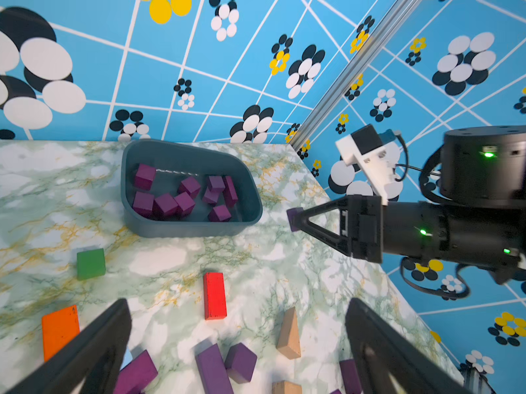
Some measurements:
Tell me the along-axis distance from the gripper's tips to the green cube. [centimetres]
roughly 14.9 cm

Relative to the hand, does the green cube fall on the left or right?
left

